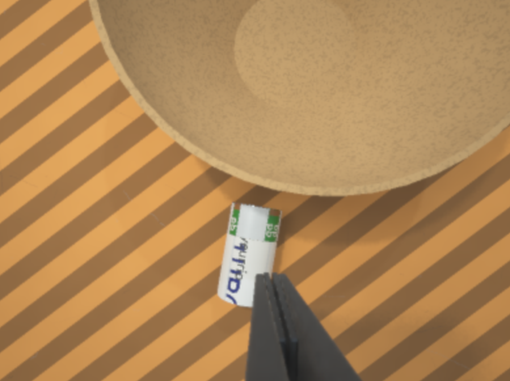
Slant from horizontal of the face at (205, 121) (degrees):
57°
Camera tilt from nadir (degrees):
3°
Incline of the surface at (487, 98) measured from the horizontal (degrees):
65°
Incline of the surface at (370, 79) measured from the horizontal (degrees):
46°
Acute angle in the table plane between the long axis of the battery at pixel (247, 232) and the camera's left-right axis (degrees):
81°
